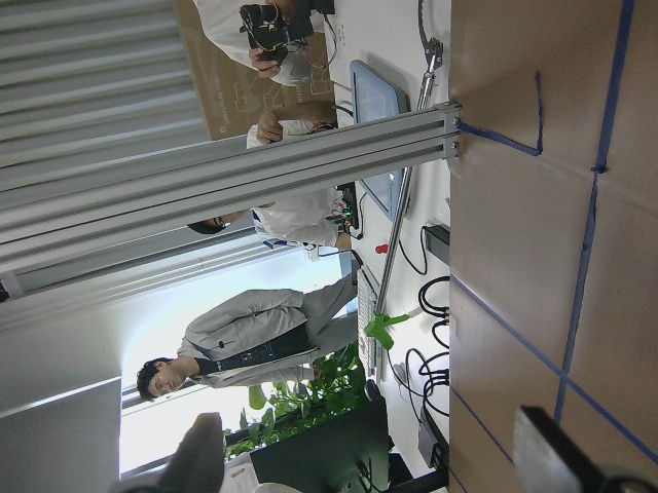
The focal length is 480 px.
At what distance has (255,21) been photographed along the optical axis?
3.616 ft

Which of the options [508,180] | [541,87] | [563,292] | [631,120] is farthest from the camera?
[508,180]

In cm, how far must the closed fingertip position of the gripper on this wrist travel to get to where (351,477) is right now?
109.9

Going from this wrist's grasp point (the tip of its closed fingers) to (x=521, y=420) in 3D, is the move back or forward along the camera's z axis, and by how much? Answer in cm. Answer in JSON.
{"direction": "back", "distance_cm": 2.1}

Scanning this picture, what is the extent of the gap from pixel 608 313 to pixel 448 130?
272mm

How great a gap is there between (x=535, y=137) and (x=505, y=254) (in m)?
0.159

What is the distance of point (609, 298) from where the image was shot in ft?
1.467

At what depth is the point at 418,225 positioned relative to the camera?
973 millimetres

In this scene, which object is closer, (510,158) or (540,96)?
(540,96)

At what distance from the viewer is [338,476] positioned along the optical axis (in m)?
1.122

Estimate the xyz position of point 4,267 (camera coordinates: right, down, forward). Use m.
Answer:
(-0.322, 0.021, 0.470)

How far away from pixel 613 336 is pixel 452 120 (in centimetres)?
29.6

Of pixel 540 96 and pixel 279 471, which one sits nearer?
pixel 540 96

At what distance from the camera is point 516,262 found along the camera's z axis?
568 mm

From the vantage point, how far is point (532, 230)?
1.723 feet

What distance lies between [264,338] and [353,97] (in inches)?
52.05

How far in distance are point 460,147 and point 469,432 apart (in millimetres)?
514

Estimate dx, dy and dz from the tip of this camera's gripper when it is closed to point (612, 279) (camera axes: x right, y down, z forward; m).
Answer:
(0.246, -0.027, 0.277)

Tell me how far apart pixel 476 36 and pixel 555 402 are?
434 mm

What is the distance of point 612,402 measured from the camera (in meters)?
0.481

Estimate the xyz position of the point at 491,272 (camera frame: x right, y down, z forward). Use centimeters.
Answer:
(21.0, 3.4, 62.6)

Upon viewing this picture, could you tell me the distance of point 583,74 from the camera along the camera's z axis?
15.96 inches

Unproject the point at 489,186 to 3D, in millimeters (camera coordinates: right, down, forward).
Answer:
(191, -73, 577)

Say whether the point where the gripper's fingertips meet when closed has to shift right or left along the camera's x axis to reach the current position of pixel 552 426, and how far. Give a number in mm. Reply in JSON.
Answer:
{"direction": "right", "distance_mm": 48}

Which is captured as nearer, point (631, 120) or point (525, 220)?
point (631, 120)

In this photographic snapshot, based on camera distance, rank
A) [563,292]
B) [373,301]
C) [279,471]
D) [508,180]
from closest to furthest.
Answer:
1. [563,292]
2. [508,180]
3. [279,471]
4. [373,301]

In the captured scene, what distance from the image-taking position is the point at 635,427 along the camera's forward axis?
0.460 metres
